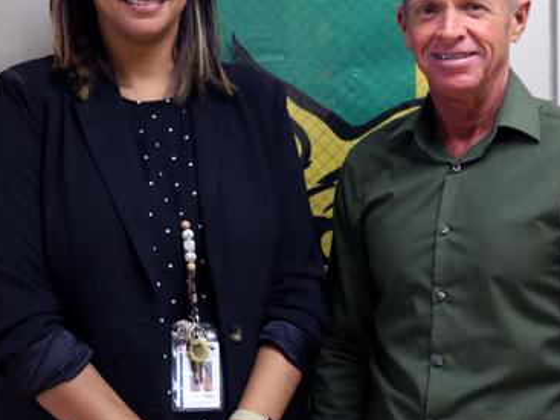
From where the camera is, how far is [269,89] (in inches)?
67.7

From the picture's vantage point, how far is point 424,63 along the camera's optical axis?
5.12ft

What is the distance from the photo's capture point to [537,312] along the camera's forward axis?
5.07 ft

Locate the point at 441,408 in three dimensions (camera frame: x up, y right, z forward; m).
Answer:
(-0.28, 0.23, 1.56)

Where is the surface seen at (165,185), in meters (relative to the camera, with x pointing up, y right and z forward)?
(0.04, -0.16, 1.60)

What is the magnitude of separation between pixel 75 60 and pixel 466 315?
2.24 ft

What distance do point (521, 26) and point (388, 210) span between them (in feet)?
1.11

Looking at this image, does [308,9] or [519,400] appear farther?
[308,9]

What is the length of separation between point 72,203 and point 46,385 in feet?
0.82

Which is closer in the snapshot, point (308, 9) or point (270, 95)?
point (270, 95)

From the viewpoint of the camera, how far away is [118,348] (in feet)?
5.15

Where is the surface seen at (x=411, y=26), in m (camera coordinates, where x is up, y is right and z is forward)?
(0.27, 0.19, 1.58)

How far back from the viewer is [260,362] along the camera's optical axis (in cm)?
162

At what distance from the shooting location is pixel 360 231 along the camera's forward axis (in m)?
1.72

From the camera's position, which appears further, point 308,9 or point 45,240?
point 308,9

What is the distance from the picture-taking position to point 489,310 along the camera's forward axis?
5.10 feet

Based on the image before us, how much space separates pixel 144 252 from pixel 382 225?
36cm

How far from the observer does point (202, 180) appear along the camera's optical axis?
1.60 metres

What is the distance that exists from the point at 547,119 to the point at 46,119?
726 millimetres

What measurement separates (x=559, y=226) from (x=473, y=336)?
0.20m

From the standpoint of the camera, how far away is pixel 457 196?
5.19ft
